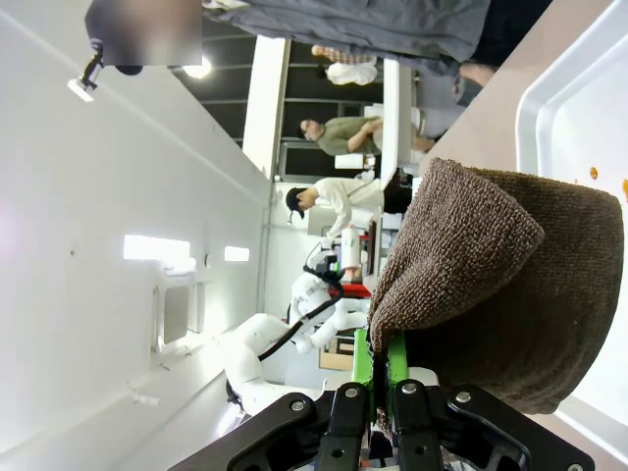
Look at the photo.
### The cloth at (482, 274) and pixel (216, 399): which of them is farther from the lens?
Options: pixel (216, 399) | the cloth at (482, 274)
pixel (216, 399)

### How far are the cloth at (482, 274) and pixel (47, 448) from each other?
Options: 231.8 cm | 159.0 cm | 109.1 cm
231.8 cm

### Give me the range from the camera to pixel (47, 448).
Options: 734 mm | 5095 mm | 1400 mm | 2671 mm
1400 mm

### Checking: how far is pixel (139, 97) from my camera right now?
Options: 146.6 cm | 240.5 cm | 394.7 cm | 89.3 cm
240.5 cm

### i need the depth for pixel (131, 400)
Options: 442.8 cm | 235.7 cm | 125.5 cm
235.7 cm

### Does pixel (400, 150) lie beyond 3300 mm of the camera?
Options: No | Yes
No

